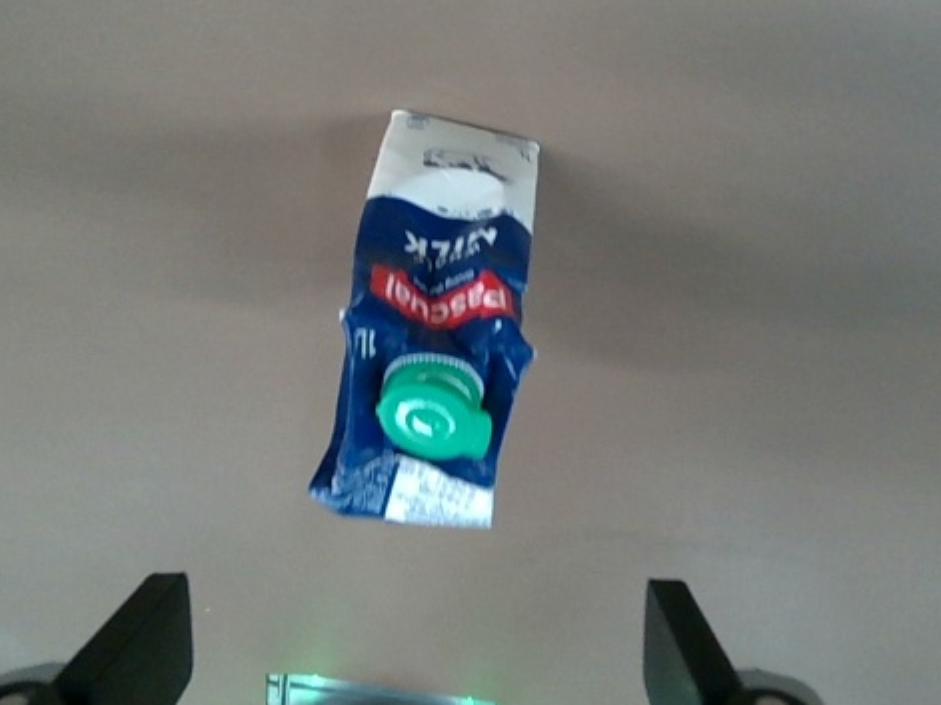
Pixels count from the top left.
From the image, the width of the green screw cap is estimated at 0.030 meters.
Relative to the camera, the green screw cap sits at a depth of 0.232 meters.
